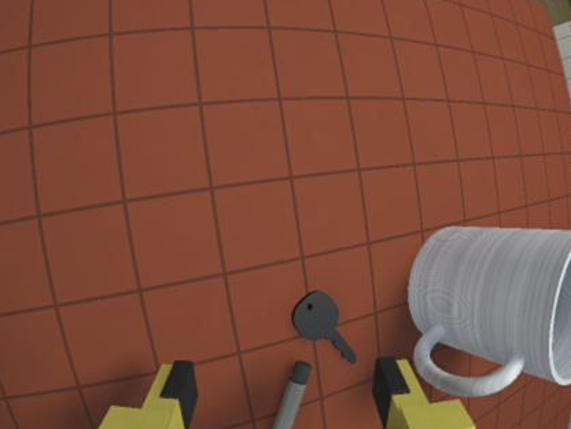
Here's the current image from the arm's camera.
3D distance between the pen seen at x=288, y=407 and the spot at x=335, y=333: 0.052 m
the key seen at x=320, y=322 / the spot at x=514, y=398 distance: 0.250 m
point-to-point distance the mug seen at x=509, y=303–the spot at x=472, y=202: 0.118 m
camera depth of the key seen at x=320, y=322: 0.214 m
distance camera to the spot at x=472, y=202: 0.268 m
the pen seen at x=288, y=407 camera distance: 0.199 m
